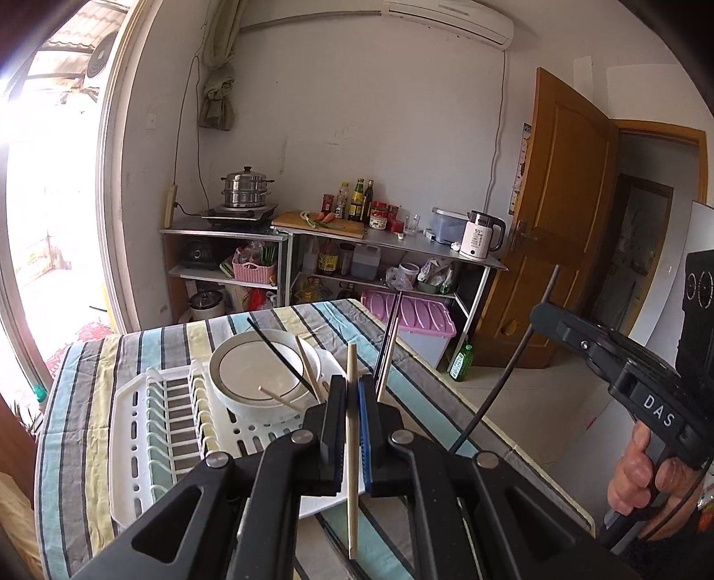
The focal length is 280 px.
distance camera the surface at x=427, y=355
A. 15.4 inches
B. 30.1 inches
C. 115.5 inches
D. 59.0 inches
D
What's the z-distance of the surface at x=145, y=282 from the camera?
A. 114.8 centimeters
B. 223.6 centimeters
A
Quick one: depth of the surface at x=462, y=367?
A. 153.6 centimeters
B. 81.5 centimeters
A
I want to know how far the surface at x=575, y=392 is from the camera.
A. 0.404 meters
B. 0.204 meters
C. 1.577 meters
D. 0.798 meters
C
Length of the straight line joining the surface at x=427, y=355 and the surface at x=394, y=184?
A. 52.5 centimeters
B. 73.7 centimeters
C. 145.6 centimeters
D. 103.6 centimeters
D
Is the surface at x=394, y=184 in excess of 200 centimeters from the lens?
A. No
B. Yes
A
